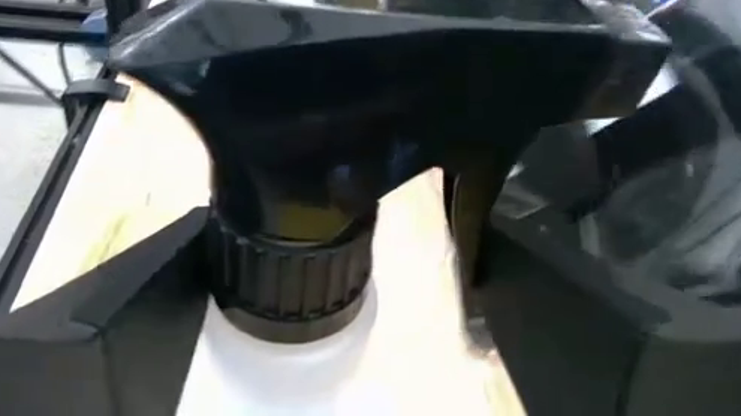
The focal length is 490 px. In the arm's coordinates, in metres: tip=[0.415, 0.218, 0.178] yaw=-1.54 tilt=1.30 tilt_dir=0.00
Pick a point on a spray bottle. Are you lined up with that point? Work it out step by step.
Spray bottle: pixel (289, 268)
Spot straight below the gripper: below the image
Gap right in the image ≈ -0.014 m
Gap up in the image ≈ -0.022 m, after correcting for the viewing angle (in raw pixels, the point is above the landing spot)
Image right, in the arm's axes = (cos(yaw), sin(yaw)) = (cos(-1.54), sin(-1.54)) = (0.031, -1.000)
Image up, in the arm's axes = (-sin(yaw), cos(yaw)) = (1.000, 0.031)
Move = gap right × image right + gap up × image up = -0.014 × (0.031, -1.000) + (-0.022) × (1.000, 0.031) = (-0.022, 0.013) m
New position = tip + move = (0.415, 0.218) + (-0.022, 0.013) = (0.393, 0.231) m
Distance to move = √((-0.022)² + 0.013²) = 0.026 m
Lined up (within 0.02 m)? 0.026 ≥ 0.02, so no
